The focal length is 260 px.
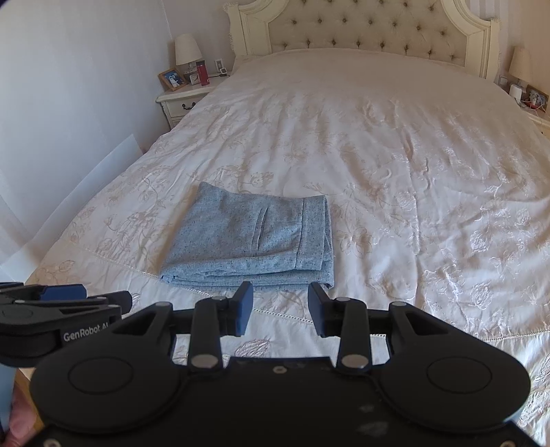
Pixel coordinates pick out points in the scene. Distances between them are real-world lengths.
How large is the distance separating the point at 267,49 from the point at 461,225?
174.8cm

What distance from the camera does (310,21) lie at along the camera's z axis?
4.214ft

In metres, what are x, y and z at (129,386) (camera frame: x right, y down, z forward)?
(-0.034, 0.036, 0.042)

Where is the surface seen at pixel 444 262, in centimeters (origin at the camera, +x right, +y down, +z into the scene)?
(29.8, 6.0, 39.1)

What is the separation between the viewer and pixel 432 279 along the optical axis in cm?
37.4

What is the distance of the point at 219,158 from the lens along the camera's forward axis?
716 millimetres

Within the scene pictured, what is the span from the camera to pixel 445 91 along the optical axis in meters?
0.902

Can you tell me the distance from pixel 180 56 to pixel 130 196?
158.8 centimetres

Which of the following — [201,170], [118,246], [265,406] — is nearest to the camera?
[265,406]

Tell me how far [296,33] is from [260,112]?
1.024 metres

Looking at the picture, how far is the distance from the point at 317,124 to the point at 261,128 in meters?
0.190

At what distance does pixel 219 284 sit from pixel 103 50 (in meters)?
1.736

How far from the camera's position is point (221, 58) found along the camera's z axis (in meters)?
1.685

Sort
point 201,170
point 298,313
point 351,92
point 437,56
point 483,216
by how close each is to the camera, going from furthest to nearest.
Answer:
point 437,56
point 351,92
point 201,170
point 483,216
point 298,313

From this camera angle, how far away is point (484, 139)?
636 millimetres

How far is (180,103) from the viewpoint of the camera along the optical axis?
168.4 centimetres

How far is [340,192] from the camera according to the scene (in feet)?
1.793

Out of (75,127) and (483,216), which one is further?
(75,127)

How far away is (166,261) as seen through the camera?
46.4cm

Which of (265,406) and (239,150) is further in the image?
(239,150)

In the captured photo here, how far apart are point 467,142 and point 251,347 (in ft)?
2.747

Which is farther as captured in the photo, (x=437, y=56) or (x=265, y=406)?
(x=437, y=56)

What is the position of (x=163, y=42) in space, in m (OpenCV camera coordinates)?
(-0.957, -1.525, 1.510)
